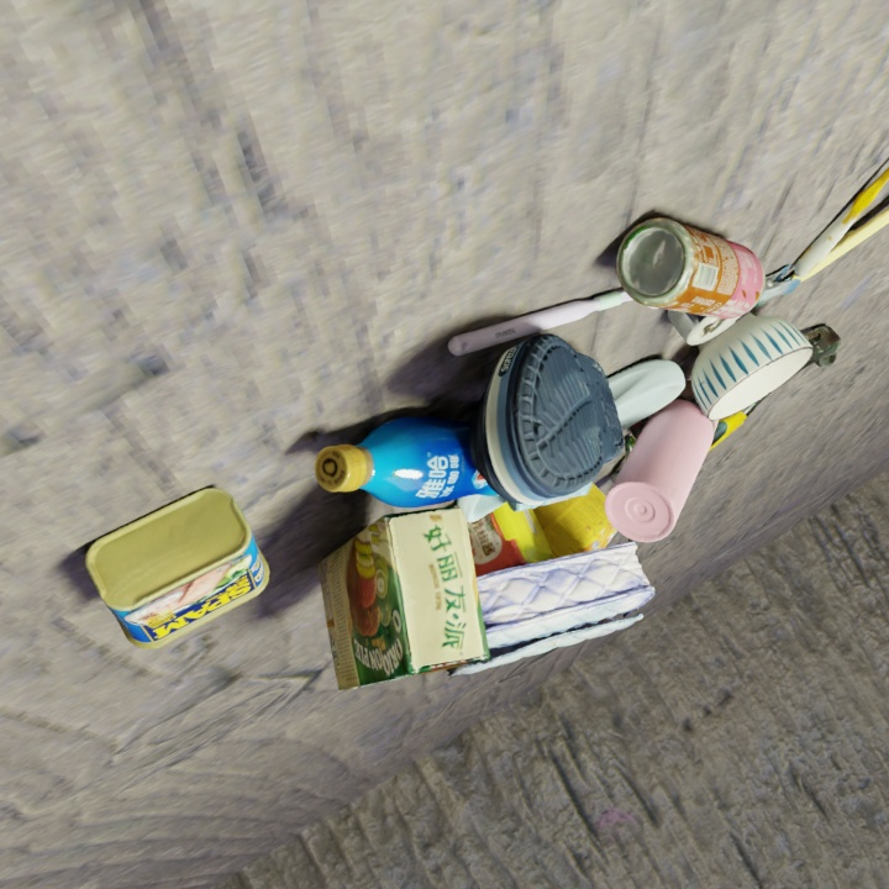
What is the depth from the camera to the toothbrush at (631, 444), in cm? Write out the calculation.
Edges: (630, 433), (636, 591)
True span across the line of sight ≈ 16.5 cm
Span in the image = √((636 − 630)² + (591 − 433)²) = 158 px
Focal length ≈ 1130 px
Depth = focal length × true span ÷ span in the image = 1130 × 16.5 ÷ 158 = 118.0 cm
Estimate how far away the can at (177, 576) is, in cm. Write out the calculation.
Edges: (104, 604), (251, 531)
True span across the line of sight ≈ 10.6 cm
Span in the image = √((251 − 104)² + (604 − 531)²) = 164 px
Depth = focal length × true span ÷ span in the image = 1130 × 10.6 ÷ 164 = 73.0 cm
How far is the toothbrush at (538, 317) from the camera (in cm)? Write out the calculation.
Edges: (448, 349), (627, 295)
True span across the line of sight ≈ 12.9 cm
Span in the image = √((627 − 448)² + (349 − 295)²) = 187 px
Depth = focal length × true span ÷ span in the image = 1130 × 12.9 ÷ 187 = 78.0 cm
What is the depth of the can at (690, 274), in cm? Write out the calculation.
Edges: (618, 247), (761, 294)
True span across the line of sight ≈ 10.5 cm
Span in the image = √((761 − 618)² + (294 − 247)²) = 151 px
Depth = focal length × true span ÷ span in the image = 1130 × 10.5 ÷ 151 = 78.6 cm
